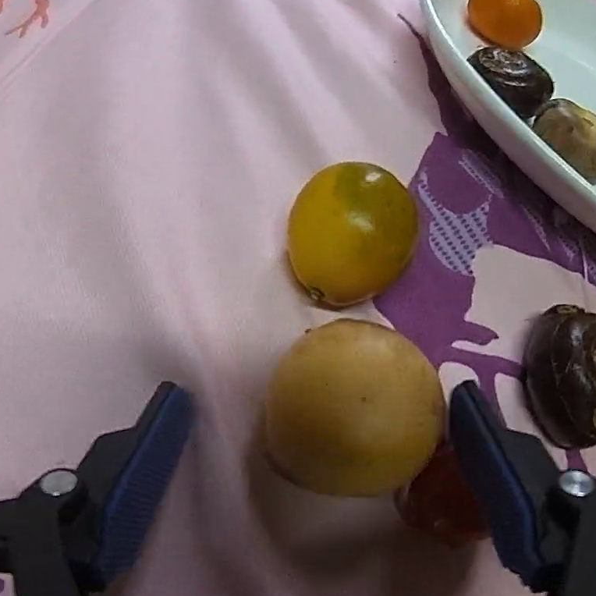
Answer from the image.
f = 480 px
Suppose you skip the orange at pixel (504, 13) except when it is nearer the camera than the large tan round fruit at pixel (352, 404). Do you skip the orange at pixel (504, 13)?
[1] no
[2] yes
[2]

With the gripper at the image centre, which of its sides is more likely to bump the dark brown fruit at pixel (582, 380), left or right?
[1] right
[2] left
[1]

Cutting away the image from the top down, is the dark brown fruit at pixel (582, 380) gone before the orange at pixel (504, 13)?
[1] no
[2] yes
[1]

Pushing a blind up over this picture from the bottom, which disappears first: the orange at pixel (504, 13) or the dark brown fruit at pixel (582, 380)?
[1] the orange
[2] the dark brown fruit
[2]

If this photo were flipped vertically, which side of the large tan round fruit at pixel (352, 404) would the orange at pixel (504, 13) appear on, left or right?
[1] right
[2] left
[1]

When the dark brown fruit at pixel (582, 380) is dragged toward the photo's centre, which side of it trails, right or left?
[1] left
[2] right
[2]

